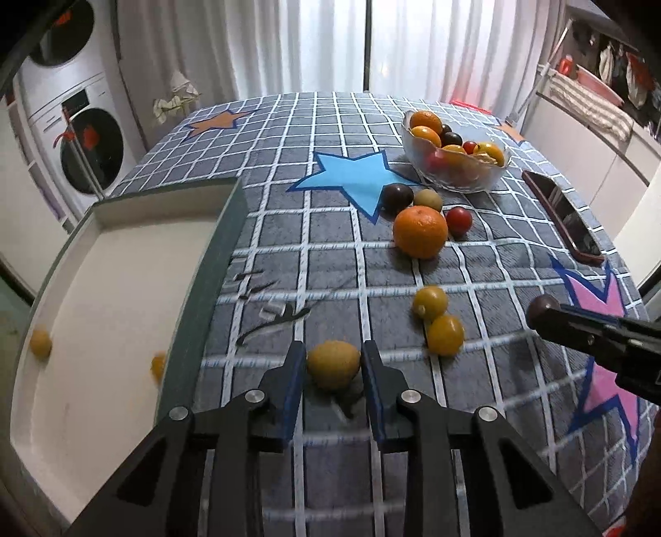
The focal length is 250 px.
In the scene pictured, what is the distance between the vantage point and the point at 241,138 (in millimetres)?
311

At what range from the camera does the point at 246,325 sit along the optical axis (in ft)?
0.479

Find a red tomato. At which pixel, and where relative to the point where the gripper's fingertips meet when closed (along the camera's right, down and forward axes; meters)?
(459,220), offset (0.101, -0.085, 0.052)

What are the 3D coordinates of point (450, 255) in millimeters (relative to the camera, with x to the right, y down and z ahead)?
(90, -21, 180)

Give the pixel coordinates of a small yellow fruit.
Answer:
[333, 364]

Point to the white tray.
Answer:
(103,289)

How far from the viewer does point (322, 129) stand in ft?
1.041

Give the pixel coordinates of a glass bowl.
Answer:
(455, 174)

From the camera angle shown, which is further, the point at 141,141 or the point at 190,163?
the point at 141,141

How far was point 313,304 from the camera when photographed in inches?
6.16

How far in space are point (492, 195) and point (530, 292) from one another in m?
0.131

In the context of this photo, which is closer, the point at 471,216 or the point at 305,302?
the point at 305,302

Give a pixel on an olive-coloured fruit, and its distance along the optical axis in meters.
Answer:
(429, 198), 0.189 meters

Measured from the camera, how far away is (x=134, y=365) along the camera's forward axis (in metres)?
0.125

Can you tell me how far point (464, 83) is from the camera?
43.27 inches

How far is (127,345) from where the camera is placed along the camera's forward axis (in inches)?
5.21

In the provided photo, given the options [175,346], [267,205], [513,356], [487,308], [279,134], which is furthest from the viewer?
[279,134]

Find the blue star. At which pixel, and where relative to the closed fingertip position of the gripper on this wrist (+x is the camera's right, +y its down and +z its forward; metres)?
(351,178), offset (0.018, -0.138, 0.107)

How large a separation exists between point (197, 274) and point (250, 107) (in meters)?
0.458

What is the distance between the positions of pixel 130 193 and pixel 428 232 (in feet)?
0.926

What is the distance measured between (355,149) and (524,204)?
21.6 cm

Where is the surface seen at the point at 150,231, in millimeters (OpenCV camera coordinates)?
(-179, -50, 199)

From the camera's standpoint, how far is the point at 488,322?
14.7 cm
